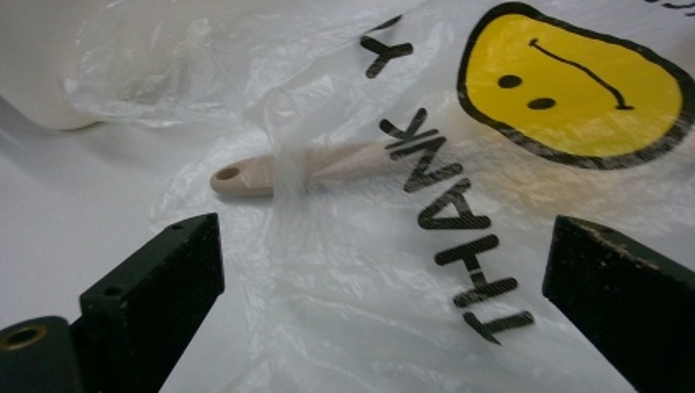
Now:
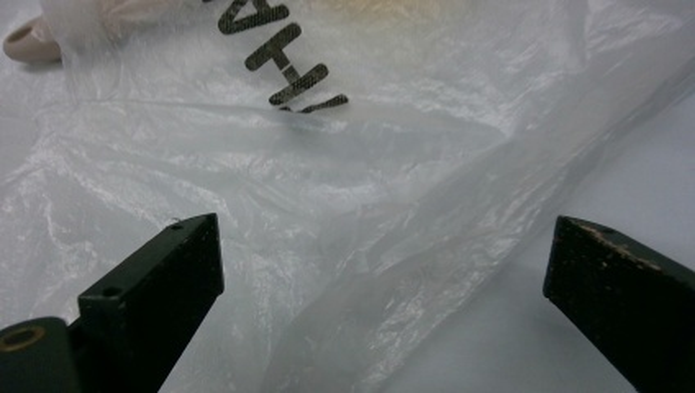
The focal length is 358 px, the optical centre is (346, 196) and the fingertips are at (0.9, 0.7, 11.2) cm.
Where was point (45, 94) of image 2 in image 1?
[235, 228]
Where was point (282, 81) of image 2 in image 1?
[467, 281]
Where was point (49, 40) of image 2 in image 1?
[255, 187]
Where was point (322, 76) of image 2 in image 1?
[509, 287]
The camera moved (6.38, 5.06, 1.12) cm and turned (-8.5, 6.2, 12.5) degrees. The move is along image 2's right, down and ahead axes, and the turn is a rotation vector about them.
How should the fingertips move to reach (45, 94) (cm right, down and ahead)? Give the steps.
Match in image 1: (235, 228)
Lens distortion: small
Corrected for the turn = (235, 228) rotated by (8.5, -6.2, -12.5) degrees = (196, 204)
Parallax in x = 196 − 45 = 151 px
Pixels from centre = 196 − 346 = -150 px
Depth = (focal length × move right − pixels from centre × move ahead) ÷ parallax = (358 × 6.38 − (-150) × 1.12) ÷ 151 = (2284.04 − (-168)) ÷ 151 = 2452.04 ÷ 151 = 16.2 cm
Right of the camera ≈ -13.8 cm
Down from the camera ≈ -4.7 cm
Offset = (right, down, depth) − fingertips = (-13.8, -4.7, 16.2) − (0.9, 0.7, 11.2) = (-14.7, -5.4, 5.0) cm
If I closed now, would that point be between the fingertips? no
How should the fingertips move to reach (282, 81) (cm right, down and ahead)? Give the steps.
Match in image 1: (467, 281)
Lens distortion: small
Corrected for the turn = (467, 281) rotated by (8.5, -6.2, -12.5) degrees = (433, 203)
Parallax in x = 433 − 282 = 151 px
Pixels from centre = 433 − 346 = 87 px
Depth = (focal length × move right − pixels from centre × move ahead) ÷ parallax = (358 × 6.38 − 87 × 1.12) ÷ 151 = (2284.04 − 97.44) ÷ 151 = 2186.6 ÷ 151 = 14.5 cm
Right of the camera = (x − centre x) × depth ÷ focal length = (282 − 346) × 14.5 ÷ 358 = -2.6 cm
Down from the camera = (y − centre y) × depth ÷ focal length = (81 − 196) × 14.5 ÷ 358 = -4.7 cm
Offset = (right, down, depth) − fingertips = (-2.6, -4.7, 14.5) − (0.9, 0.7, 11.2) = (-3.5, -5.4, 3.3) cm
If I closed now, would that point be between the fingertips? no
